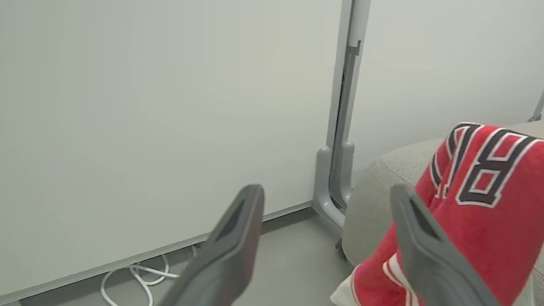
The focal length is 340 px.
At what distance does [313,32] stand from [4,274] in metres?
0.716

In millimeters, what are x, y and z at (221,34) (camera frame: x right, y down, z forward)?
(-86, -210, 631)

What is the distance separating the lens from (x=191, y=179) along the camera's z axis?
724 mm

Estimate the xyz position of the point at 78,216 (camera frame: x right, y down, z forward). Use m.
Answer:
(-0.338, 0.113, 0.655)

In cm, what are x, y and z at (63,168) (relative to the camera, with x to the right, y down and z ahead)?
(-33.6, 2.7, 61.3)

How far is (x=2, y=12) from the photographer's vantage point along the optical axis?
50.0 centimetres

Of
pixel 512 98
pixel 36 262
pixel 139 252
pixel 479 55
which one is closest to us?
pixel 36 262

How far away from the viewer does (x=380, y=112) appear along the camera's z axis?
88.9 centimetres

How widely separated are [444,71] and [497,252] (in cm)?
89.6

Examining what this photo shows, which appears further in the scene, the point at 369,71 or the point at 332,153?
the point at 332,153

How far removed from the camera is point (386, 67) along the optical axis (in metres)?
0.830

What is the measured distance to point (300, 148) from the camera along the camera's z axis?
821 millimetres

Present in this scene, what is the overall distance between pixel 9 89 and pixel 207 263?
587 mm

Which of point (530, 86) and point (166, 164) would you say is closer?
point (166, 164)

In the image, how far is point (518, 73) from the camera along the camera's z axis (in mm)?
1110

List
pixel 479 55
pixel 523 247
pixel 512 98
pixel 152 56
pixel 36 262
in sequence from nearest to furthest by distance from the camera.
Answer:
pixel 523 247
pixel 152 56
pixel 36 262
pixel 479 55
pixel 512 98

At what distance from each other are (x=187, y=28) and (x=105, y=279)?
0.551 metres

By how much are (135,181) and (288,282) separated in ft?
1.253

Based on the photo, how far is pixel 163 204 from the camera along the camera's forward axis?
720 millimetres

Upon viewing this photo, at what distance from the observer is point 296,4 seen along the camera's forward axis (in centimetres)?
66.7

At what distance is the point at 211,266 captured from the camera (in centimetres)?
7.9

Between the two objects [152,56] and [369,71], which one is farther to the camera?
[369,71]

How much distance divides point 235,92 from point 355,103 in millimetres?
317
